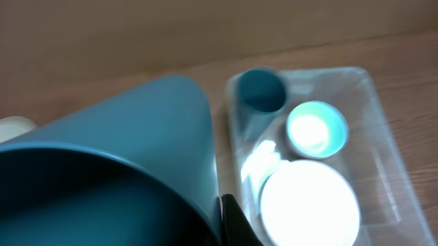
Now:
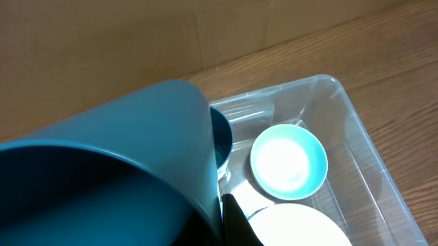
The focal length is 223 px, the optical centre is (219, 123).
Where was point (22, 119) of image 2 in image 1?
[107, 67]
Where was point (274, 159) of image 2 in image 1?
[303, 129]
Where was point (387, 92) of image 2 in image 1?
[399, 97]
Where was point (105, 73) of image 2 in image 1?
[182, 41]
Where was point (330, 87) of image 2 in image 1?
[357, 78]
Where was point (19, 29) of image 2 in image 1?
out of view
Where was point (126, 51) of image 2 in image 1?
[205, 27]
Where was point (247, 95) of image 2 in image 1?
[295, 72]
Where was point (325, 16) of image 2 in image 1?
[358, 28]
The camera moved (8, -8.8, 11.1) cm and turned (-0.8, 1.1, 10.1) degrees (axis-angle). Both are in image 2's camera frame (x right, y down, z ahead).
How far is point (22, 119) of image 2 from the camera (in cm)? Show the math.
In image 1: (107, 67)
Lens distortion: small
Without the rotation = (107, 67) rotated by (0.8, -1.1, -10.1) degrees = (93, 84)
Disparity in x = 93 − 22 = 71 px
Pixels from centre = 93 − 219 = -126 px
Depth = (focal length × move right − pixels from centre × move ahead) ÷ disparity = (223 × 8 − (-126) × 11.1) ÷ 71 = (1784 − (-1398.6)) ÷ 71 = 3182.6 ÷ 71 = 44.8 cm
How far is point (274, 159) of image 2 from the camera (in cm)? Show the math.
In image 1: (303, 129)
Lens distortion: small
Without the rotation = (303, 129) rotated by (0.8, -1.1, -10.1) degrees = (298, 112)
Disparity in y = 112 − 159 = -47 px
Pixels from centre = 112 − 123 = -11 px
Depth = (focal length × move down − pixels from centre × move ahead) ÷ disparity = (223 × (-8.8) − (-11) × 11.1) ÷ (-47) = (-1962.4 − (-122.1)) ÷ (-47) = -1840.3 ÷ (-47) = 39.2 cm
